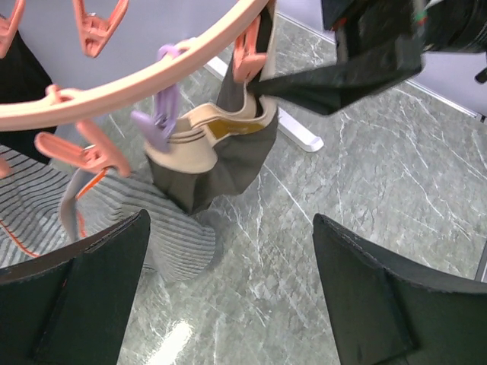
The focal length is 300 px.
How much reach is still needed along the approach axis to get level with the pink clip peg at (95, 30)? Estimated 134 mm.
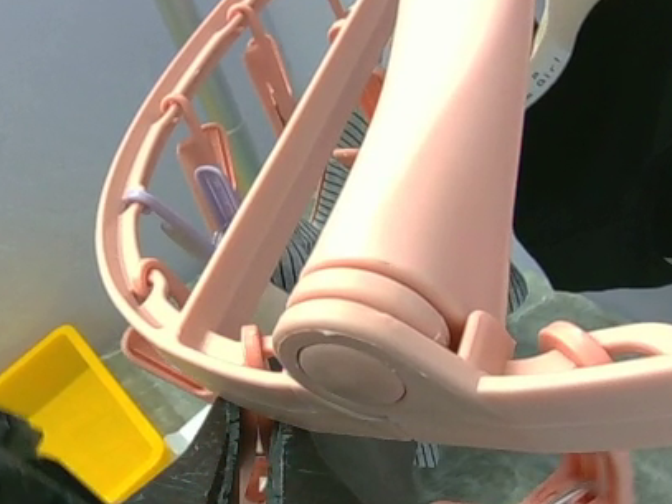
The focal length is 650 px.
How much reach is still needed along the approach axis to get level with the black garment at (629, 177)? Estimated 228 mm.
